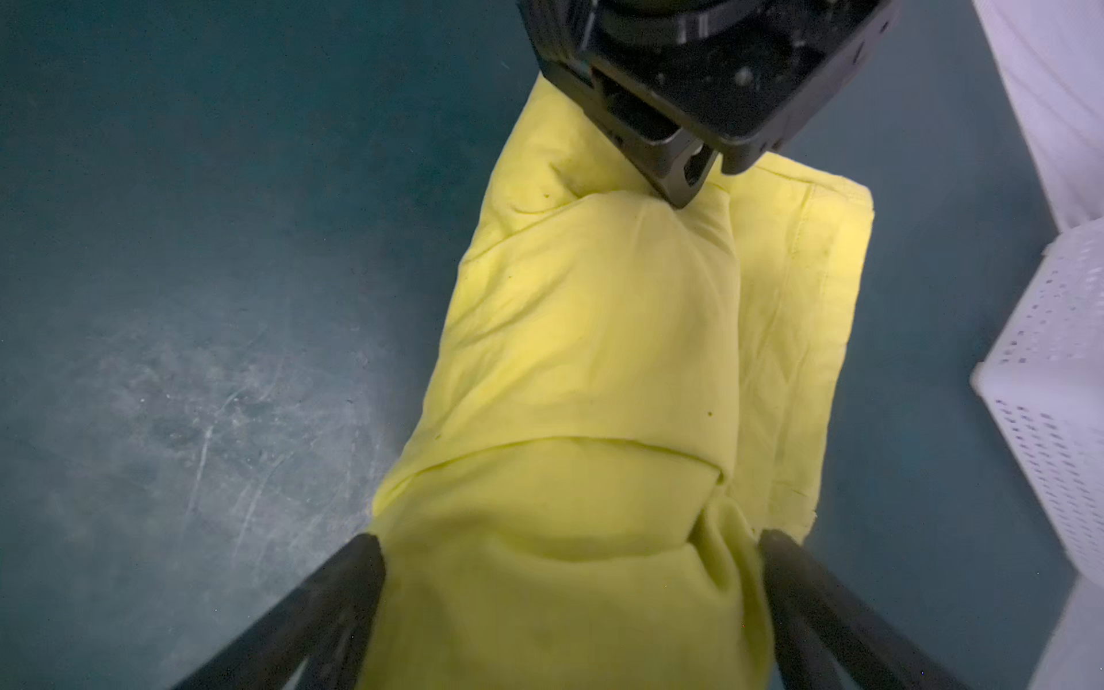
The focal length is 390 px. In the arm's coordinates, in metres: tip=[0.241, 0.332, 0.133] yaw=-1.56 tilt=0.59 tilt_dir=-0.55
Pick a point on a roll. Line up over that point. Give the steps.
Roll: pixel (597, 328)
Where the gripper would land: (577, 565)
Gap right in the image ~ 0.019 m
Gap up in the image ~ 0.056 m
Image right, in the arm's axes = (cos(yaw), sin(yaw)) = (cos(-1.56), sin(-1.56)) = (0.011, -1.000)
Image up, in the arm's axes = (-sin(yaw), cos(yaw)) = (1.000, 0.011)
Move = gap right * image right + gap up * image up = 0.019 * (0.011, -1.000) + 0.056 * (1.000, 0.011) = (0.056, -0.018) m
New position = tip + move = (0.241, 0.332) + (0.056, -0.018) = (0.297, 0.314) m
Distance to move = sqrt(0.056**2 + (-0.018)**2) = 0.059 m
Lined up before moving (within 0.02 m)? 0.059 >= 0.02, so no
